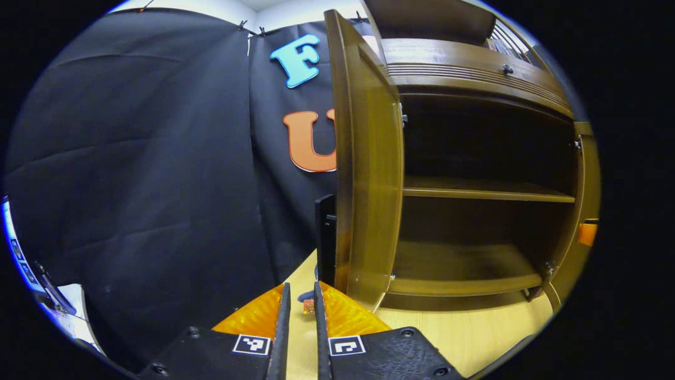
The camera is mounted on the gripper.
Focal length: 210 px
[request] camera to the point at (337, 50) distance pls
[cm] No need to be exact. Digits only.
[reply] 10
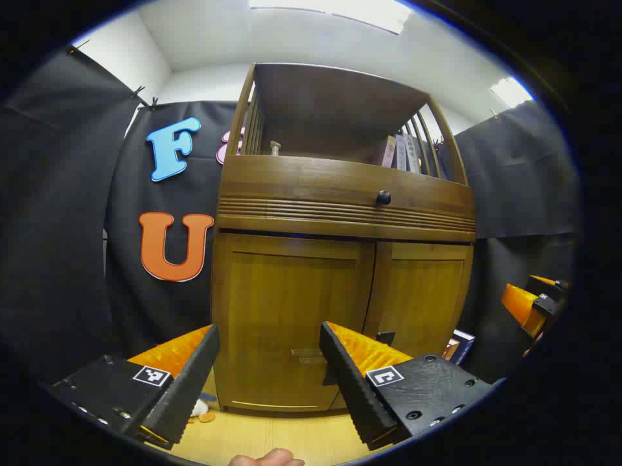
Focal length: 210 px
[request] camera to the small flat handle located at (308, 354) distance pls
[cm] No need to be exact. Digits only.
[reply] 33
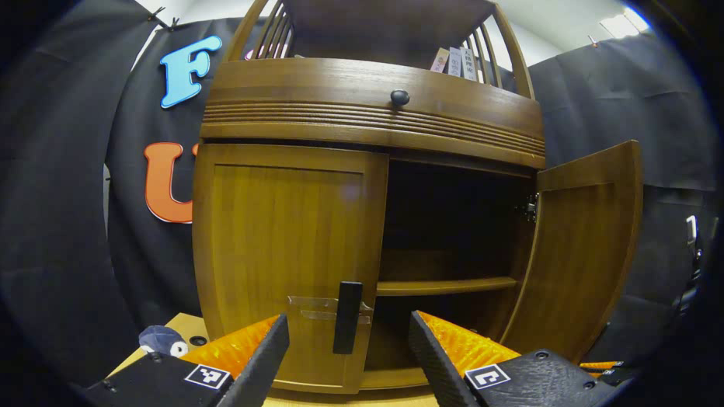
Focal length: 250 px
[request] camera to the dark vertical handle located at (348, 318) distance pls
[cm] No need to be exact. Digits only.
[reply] 30
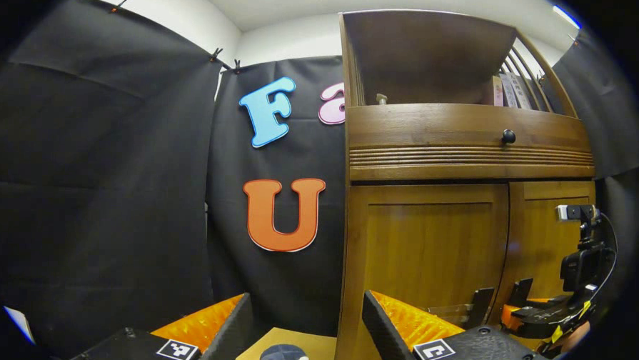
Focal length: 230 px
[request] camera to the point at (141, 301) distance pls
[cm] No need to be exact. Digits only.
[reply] 40
